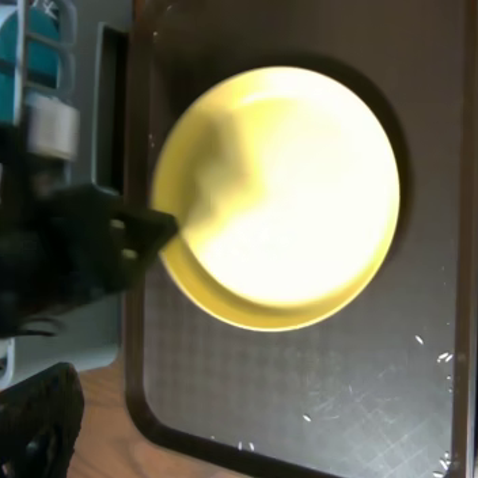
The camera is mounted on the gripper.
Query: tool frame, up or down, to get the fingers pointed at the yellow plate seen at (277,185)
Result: down
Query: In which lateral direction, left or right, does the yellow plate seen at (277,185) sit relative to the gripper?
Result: left
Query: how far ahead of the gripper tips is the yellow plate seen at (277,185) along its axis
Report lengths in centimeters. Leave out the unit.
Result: 25.6
